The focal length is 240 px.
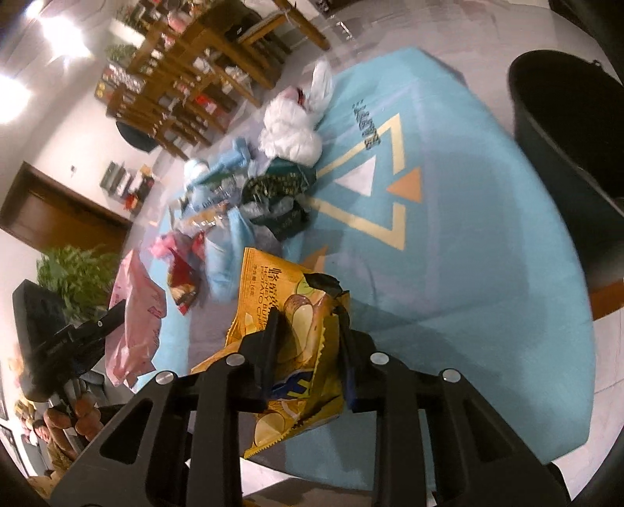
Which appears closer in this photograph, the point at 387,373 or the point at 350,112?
the point at 387,373

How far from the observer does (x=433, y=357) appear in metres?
0.121

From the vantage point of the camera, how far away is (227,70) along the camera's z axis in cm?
115.0

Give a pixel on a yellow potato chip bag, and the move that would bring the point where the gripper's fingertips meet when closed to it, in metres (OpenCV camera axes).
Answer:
(273, 281), offset (-0.019, -0.022, -0.007)

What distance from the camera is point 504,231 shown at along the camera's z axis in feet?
0.388

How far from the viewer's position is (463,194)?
14.3cm

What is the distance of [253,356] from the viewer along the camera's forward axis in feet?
0.274

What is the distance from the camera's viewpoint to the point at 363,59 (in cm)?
90.5

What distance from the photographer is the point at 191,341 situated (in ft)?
0.909

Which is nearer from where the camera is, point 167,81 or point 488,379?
point 488,379

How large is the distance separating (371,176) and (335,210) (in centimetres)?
4.4

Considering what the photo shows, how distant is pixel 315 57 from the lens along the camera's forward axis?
1257 mm

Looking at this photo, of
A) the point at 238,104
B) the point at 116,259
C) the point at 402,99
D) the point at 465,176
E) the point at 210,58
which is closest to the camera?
the point at 465,176

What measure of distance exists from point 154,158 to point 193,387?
387.2cm

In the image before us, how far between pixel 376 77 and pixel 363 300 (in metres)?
0.286

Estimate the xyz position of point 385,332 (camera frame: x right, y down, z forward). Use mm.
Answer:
(50, 52, 145)

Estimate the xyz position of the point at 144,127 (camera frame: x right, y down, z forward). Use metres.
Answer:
(-1.343, -1.022, 1.403)

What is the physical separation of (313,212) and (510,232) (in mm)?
168
